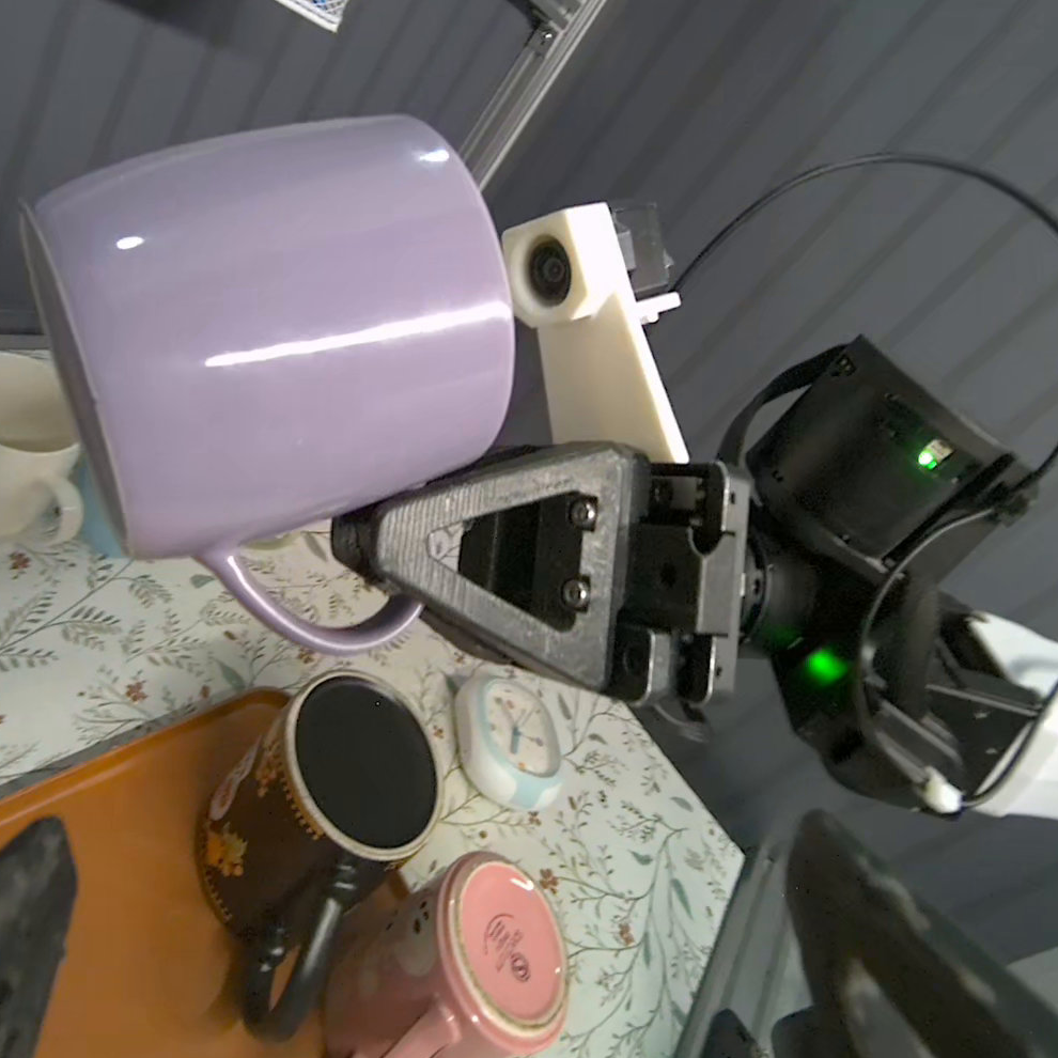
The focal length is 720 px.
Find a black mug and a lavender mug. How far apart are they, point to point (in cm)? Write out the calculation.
Black mug: at (325, 807), depth: about 36.2 cm
Lavender mug: at (268, 281), depth: about 13.3 cm
Gap in the image plane: about 19.9 cm
Depth gap = 36.2 - 13.3 = 22.9 cm
Distance = sqrt(gap in the image plane^2 + depth gap^2) = sqrt(19.9^2 + 22.9^2) = 30.3 cm
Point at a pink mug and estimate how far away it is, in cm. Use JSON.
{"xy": [446, 994], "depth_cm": 34.0}
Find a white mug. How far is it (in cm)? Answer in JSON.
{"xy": [18, 406], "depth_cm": 46.9}
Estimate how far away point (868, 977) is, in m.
0.078
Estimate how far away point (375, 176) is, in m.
0.148
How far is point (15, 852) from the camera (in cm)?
8.4
